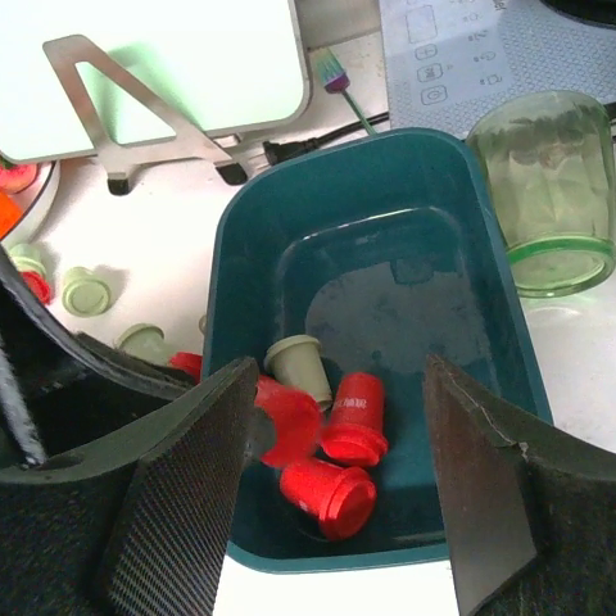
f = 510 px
left or right to line up w/ the dark teal storage basket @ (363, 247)?
right
How far past the fingertips, in the pointing direction, is the dark teal storage basket?
0.181 m
